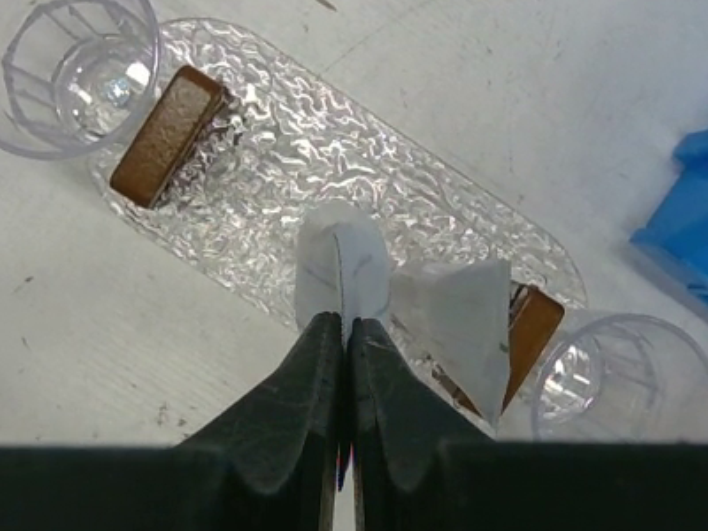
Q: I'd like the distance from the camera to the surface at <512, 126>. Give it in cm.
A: Approximately 37.2 centimeters.
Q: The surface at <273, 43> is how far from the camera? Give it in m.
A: Approximately 0.358 meters.
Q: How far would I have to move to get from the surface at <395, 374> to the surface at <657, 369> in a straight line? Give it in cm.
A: Approximately 32.2 centimeters.
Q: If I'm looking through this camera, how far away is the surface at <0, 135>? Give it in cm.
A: Approximately 26.5 centimeters.
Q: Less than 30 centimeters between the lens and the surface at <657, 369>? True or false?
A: False.
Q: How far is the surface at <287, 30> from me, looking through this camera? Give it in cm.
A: Approximately 35.8 centimeters.
